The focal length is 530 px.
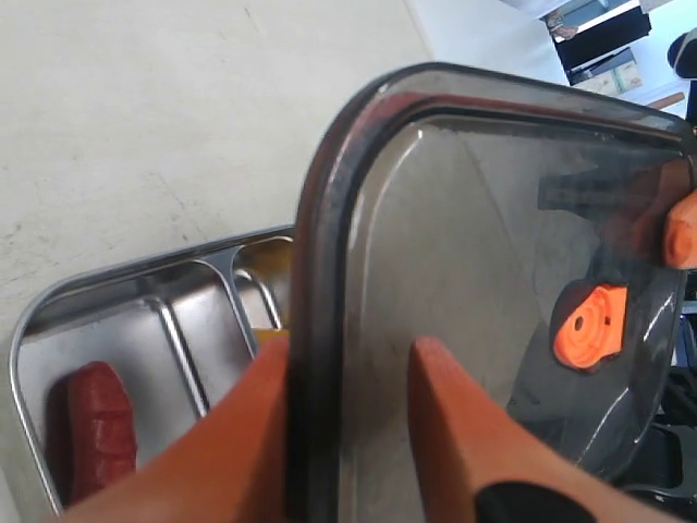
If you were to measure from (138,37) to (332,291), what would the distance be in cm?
35.0

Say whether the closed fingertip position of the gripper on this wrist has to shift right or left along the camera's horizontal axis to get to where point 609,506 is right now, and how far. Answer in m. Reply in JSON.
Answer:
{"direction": "right", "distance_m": 0.028}

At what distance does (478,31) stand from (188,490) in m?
1.346

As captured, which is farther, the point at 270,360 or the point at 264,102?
the point at 264,102

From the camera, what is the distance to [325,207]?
0.108m

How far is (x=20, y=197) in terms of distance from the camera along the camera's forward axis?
0.281 m

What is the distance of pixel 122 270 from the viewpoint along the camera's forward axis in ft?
0.824

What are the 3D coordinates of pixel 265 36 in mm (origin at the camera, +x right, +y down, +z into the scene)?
(-80, -194, 521)

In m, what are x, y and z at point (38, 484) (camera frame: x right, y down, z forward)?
(-0.110, 0.088, 0.192)

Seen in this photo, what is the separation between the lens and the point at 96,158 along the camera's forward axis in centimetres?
32.5

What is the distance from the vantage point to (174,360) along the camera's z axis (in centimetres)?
31.7

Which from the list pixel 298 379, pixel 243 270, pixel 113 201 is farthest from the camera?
pixel 243 270

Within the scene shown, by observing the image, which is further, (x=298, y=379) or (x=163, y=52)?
(x=163, y=52)

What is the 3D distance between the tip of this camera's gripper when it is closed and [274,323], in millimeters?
279

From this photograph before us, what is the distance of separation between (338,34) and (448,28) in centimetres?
48.2

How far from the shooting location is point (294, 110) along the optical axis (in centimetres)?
51.8

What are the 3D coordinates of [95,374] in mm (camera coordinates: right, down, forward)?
(-121, 66, 259)

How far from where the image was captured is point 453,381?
95 millimetres

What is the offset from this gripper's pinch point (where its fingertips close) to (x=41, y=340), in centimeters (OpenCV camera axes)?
(-15.0, 1.8, 14.4)

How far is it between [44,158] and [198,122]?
129mm

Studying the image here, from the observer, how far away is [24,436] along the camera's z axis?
0.628 feet

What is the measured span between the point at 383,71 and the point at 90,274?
57.3 centimetres

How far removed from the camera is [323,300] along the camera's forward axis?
0.106 meters

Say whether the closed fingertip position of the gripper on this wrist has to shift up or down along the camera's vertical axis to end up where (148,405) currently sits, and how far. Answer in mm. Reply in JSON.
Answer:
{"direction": "down", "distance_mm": 60}

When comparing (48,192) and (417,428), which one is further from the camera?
(48,192)

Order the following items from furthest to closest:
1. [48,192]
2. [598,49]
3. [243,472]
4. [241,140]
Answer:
[598,49] > [241,140] > [48,192] > [243,472]

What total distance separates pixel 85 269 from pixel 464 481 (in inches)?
10.80
